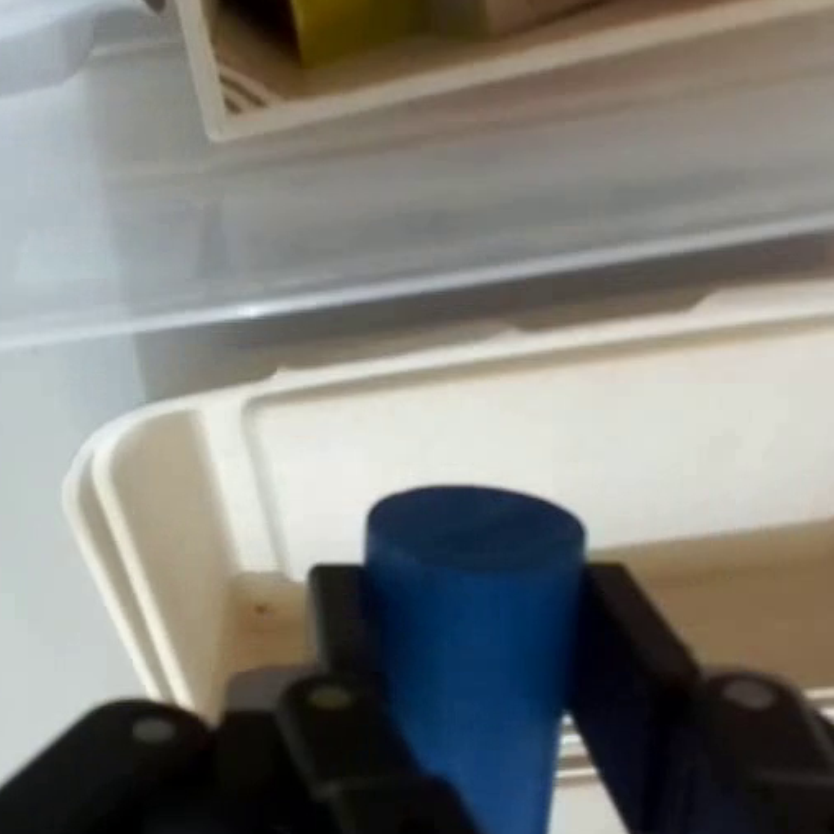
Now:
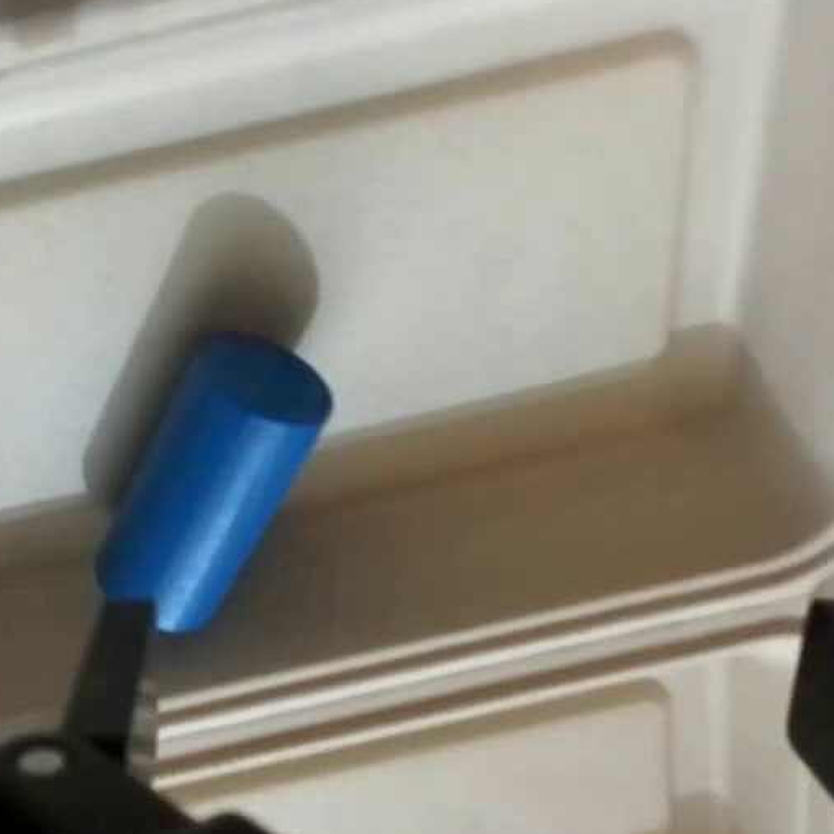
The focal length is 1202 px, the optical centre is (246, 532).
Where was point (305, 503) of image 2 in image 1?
hidden
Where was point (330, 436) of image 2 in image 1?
[581, 551]
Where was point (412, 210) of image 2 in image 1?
[661, 408]
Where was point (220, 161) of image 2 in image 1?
[525, 371]
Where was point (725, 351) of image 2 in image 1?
out of view
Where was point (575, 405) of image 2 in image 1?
[769, 543]
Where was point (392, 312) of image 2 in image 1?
[635, 472]
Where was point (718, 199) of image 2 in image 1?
out of view
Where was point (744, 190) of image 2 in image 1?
out of view
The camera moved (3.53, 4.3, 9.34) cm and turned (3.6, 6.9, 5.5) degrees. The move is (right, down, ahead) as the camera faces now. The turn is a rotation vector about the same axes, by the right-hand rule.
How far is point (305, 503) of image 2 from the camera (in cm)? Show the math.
Match in image 1: hidden, so can't triangulate
Depth by eye: about 28.2 cm
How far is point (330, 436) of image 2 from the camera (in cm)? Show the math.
Match in image 1: (581, 551)
Lens distortion: small
With the camera's turn undone = (581, 551) rotated by (-3.6, -6.9, -5.5) degrees = (434, 601)
Parallax in y = 601 - 436 = 165 px
Pixels from centre = 601 - 532 = 69 px
Depth = (focal length * move down - pixels from centre * move ahead) / parallax = (1202 * 4.3 - 69 * 9.34) / 165 = (5168.6 - 644.46) / 165 = 4524.14 / 165 = 27.4 cm
